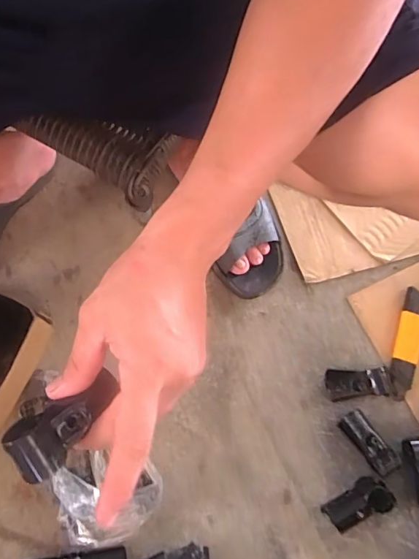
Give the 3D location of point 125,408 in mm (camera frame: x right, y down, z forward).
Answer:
(-51, 72, 269)

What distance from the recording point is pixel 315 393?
2.188 feet

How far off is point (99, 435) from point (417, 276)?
1.797 feet

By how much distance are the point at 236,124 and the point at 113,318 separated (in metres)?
0.147

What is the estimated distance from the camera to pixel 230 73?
12.57 inches

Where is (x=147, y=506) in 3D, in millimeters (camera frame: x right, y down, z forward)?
(-84, 275, 594)

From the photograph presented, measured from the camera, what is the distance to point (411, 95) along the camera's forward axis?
1.042 feet

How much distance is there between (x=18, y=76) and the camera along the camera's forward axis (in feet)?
1.345

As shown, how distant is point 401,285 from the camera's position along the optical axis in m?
0.702

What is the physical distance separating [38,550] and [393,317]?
56.5 centimetres

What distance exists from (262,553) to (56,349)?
370mm

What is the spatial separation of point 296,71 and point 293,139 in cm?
4.2

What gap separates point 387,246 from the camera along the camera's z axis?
0.718 meters

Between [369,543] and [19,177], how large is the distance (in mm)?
658

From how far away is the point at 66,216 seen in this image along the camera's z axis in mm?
680

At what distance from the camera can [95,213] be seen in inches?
27.30

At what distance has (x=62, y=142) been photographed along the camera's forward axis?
19.61 inches

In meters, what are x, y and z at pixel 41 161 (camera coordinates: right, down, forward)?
(-0.245, -0.171, 0.622)
